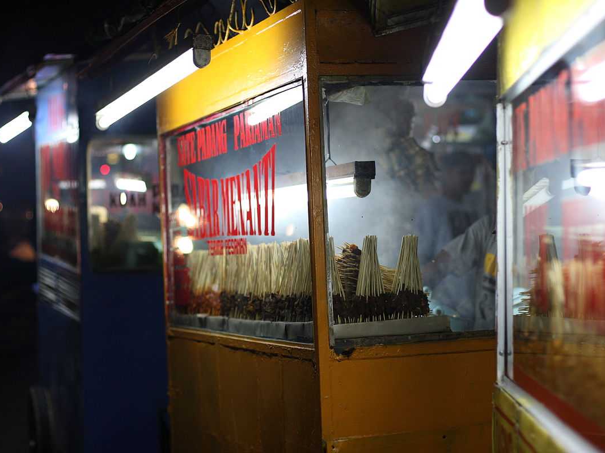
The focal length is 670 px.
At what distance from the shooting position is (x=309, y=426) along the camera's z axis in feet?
11.5

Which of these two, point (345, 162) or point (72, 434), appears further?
point (72, 434)

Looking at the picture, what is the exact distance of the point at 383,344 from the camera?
3.48 meters

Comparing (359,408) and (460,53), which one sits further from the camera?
(359,408)

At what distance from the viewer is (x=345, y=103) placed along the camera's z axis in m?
3.54

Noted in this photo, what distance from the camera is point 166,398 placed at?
6158 millimetres

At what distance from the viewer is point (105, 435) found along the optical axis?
5862 mm

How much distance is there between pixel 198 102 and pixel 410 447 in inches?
99.1

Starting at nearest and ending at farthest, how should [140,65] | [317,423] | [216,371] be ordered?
[317,423], [216,371], [140,65]

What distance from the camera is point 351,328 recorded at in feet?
11.4

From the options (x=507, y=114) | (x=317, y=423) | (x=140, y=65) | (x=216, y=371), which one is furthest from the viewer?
(x=140, y=65)

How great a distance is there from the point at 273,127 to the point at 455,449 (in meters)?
2.03

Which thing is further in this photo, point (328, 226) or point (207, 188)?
point (207, 188)

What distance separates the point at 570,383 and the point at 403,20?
6.35ft

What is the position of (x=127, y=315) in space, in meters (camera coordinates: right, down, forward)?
(-1.57, 0.80, 6.02)

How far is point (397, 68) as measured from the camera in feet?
11.4

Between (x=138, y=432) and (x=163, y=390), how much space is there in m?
0.42

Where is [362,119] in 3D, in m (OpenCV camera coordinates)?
(0.33, -0.59, 3.68)

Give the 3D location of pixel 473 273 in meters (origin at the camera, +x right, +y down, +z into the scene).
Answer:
(1.21, 0.33, 4.70)

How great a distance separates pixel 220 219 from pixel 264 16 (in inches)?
51.5

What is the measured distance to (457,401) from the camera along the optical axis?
3565 mm

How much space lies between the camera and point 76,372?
595 cm

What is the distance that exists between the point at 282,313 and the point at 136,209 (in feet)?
9.31
